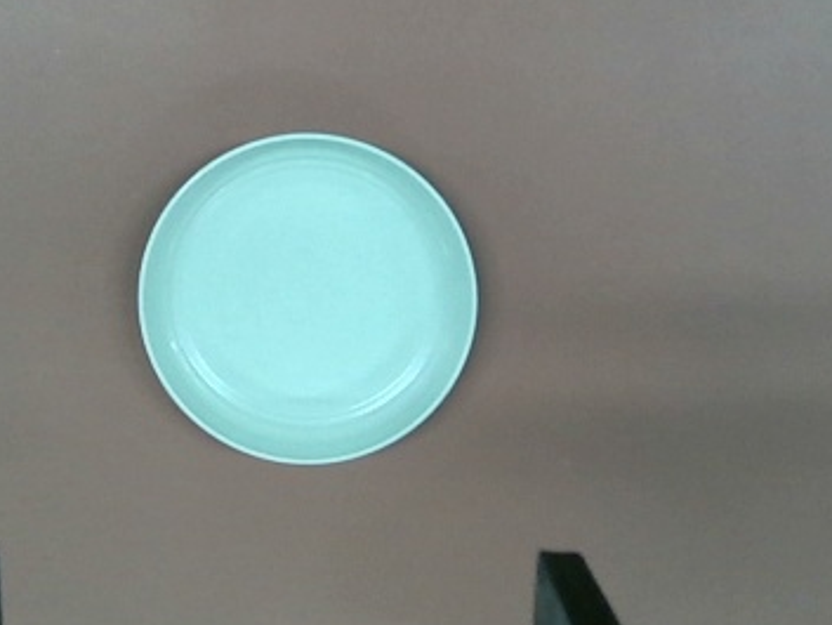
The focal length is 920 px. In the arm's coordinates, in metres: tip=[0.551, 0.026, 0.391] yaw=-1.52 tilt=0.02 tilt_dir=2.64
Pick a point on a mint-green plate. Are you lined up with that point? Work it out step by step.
Mint-green plate: at (307, 265)
Where the gripper would land: (319, 250)
Offset right in the picture ≈ -0.007 m
Offset up in the picture ≈ -0.009 m
Picture right, in the arm's axes = (cos(yaw), sin(yaw)) = (cos(-1.52), sin(-1.52)) = (0.051, -0.999)
Picture up, in the arm's axes = (-sin(yaw), cos(yaw)) = (0.999, 0.051)
Move = offset right × picture right + offset up × picture up = -0.007 × (0.051, -0.999) + (-0.009) × (0.999, 0.051) = (-0.009, 0.007) m
Goal = tip + move = (0.551, 0.026) + (-0.009, 0.007) = (0.542, 0.033) m
Length of the move = √((-0.009)² + 0.007²) = 0.011 m
Lined up (within 0.02 m)? 0.011 < 0.02, so yes
